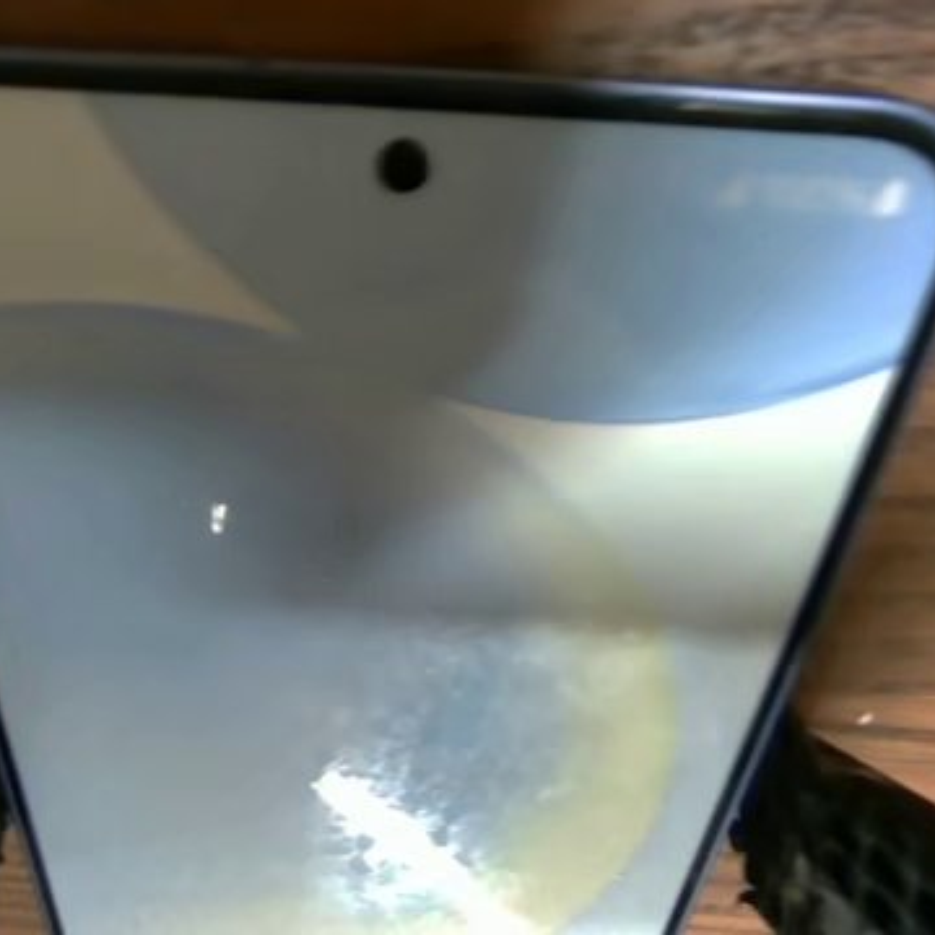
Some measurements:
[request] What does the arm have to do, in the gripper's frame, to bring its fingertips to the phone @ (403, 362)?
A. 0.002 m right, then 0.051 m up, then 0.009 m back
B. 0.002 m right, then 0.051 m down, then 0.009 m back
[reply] A. 0.002 m right, then 0.051 m up, then 0.009 m back
